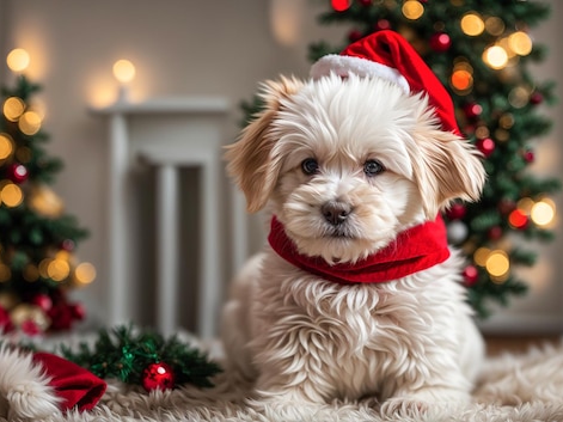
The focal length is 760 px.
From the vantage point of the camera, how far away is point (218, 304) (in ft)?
9.01

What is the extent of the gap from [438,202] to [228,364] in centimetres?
65

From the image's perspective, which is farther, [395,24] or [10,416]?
[395,24]

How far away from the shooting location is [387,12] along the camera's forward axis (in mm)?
2170

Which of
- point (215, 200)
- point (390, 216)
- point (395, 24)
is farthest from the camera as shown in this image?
point (215, 200)

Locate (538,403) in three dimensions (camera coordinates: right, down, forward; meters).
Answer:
(0.47, 0.35, 1.42)

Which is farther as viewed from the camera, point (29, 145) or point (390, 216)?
point (29, 145)

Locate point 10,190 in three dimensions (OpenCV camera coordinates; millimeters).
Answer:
(-883, -66, 2445)

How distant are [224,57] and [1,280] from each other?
1138 mm

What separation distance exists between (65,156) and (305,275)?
68.4 inches

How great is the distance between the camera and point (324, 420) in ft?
4.17

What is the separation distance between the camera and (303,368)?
4.49ft

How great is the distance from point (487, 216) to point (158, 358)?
1139 mm

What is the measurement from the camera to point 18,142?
8.11ft

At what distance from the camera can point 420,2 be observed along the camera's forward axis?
215 centimetres

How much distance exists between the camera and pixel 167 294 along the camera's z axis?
265cm

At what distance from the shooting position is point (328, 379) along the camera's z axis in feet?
4.56

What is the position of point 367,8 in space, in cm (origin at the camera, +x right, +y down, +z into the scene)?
(25, -58, 218)

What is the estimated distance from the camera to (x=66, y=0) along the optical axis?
2.83m

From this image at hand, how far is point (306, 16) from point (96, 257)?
3.95 feet

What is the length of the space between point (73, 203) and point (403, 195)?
1862 millimetres

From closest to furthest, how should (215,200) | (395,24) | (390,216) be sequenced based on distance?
(390,216)
(395,24)
(215,200)

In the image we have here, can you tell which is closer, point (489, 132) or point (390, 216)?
point (390, 216)
